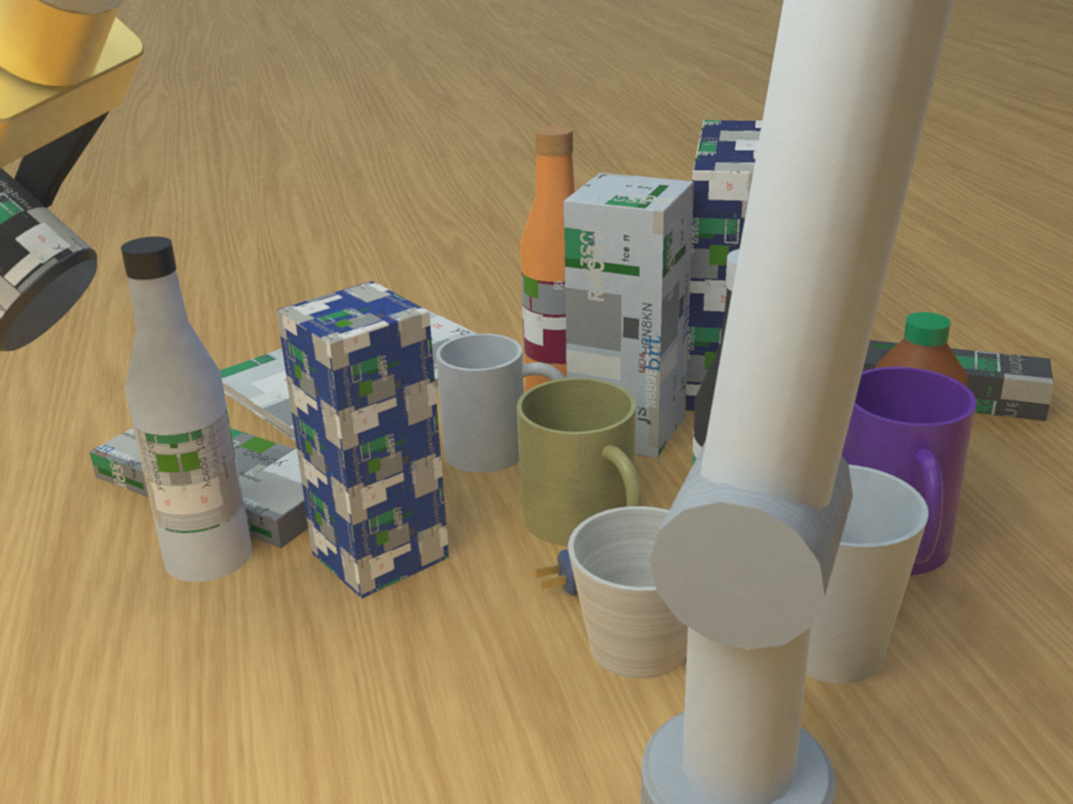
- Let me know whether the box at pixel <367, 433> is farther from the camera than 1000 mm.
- no
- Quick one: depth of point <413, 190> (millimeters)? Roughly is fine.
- 1536 mm
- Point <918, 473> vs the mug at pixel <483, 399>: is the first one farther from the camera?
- no
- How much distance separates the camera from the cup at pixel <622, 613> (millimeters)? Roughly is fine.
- 652 mm
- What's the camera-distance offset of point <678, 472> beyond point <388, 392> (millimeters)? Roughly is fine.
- 177 mm
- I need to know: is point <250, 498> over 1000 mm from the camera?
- no
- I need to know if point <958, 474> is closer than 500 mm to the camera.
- no
